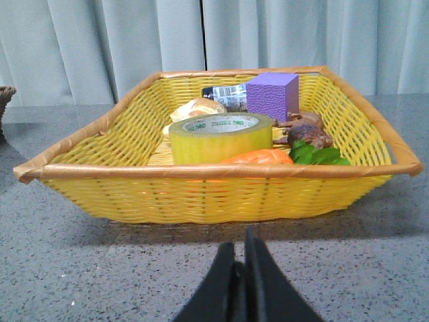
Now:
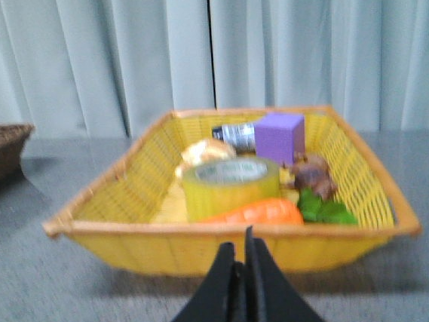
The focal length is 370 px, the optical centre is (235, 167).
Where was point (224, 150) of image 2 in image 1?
[214, 108]
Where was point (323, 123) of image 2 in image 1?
[319, 82]
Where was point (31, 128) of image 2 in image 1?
[12, 91]
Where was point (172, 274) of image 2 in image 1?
[157, 223]
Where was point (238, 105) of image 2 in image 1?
[229, 68]
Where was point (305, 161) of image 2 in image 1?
[299, 119]
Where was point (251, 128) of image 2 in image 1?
[243, 89]
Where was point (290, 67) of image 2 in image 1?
[284, 29]
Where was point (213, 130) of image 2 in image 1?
[203, 92]
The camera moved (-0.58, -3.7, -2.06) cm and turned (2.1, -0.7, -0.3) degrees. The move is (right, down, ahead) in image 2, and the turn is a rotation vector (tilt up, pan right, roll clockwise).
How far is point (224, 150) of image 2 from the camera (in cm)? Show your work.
Same point in image 1: (214, 108)
Lens distortion: small
Without the rotation = (214, 108) rotated by (-2.1, 0.7, 0.3) degrees = (219, 122)
Parallax in y = 122 - 150 = -28 px
Pixels from centre = 122 - 167 = -45 px
Depth = (focal length * move down - pixels from centre * move ahead) / parallax = (370 * (-3.7) - (-45) * (-2.06)) / (-28) = (-1369 - 92.7) / (-28) = -1461.7 / (-28) = 52.2 cm
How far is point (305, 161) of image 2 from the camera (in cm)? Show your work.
Same point in image 1: (299, 119)
Lens distortion: small
Without the rotation = (299, 119) rotated by (-2.1, 0.7, 0.3) degrees = (304, 133)
Parallax in y = 133 - 161 = -28 px
Pixels from centre = 133 - 167 = -34 px
Depth = (focal length * move down - pixels from centre * move ahead) / parallax = (370 * (-3.7) - (-34) * (-2.06)) / (-28) = (-1369 - 70.04) / (-28) = -1439.04 / (-28) = 51.4 cm
